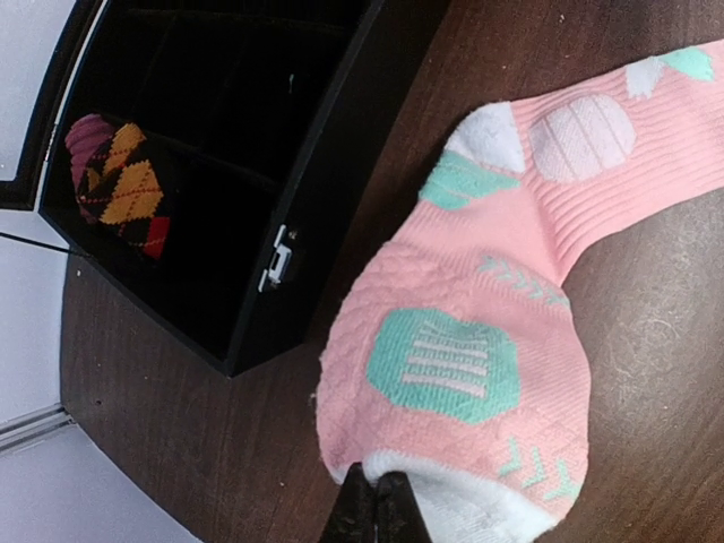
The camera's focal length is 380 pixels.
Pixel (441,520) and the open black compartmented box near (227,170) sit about 7.4 inches from each other.
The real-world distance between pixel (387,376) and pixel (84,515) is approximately 18.4 inches.
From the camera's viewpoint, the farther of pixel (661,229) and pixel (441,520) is pixel (661,229).
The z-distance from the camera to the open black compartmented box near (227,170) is 7.4 inches.
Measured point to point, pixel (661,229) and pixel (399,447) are 7.5 inches apart.
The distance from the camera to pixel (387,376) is 4.1 inches.
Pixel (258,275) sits 6.3 inches from the camera.
